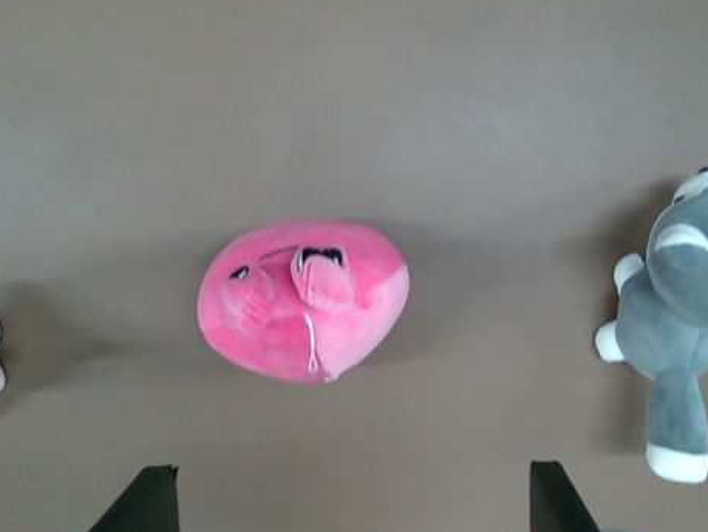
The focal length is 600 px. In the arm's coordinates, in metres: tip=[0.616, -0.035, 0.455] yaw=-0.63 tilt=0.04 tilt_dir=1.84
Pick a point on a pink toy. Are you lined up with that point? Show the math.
Pink toy: pixel (302, 296)
Going straight down, the gripper lands at: (389, 288)
Gap right in the image ~ -0.063 m
Gap up in the image ~ 0.003 m
Image right, in the arm's axes = (cos(yaw), sin(yaw)) = (cos(-0.63), sin(-0.63)) = (0.808, -0.589)
Image up, in the arm's axes = (-sin(yaw), cos(yaw)) = (0.589, 0.808)
Move = gap right * image right + gap up * image up = -0.063 * (0.808, -0.589) + 0.003 * (0.589, 0.808) = (-0.049, 0.040) m
Target = tip + move = (0.616, -0.035) + (-0.049, 0.040) = (0.567, 0.005) m
Length of the move = sqrt((-0.049)**2 + 0.040**2) = 0.063 m
Lined up (within 0.02 m)? 0.063 >= 0.02, so no
